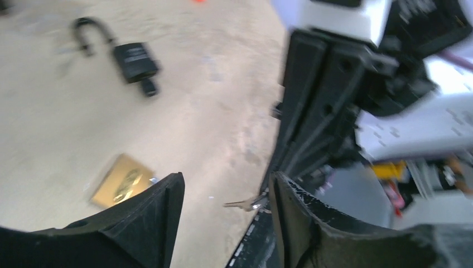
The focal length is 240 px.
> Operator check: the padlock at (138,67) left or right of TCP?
left
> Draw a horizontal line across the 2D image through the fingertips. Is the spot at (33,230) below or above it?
below
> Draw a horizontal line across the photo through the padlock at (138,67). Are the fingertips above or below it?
below
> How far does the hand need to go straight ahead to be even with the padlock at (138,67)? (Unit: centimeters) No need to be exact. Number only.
22
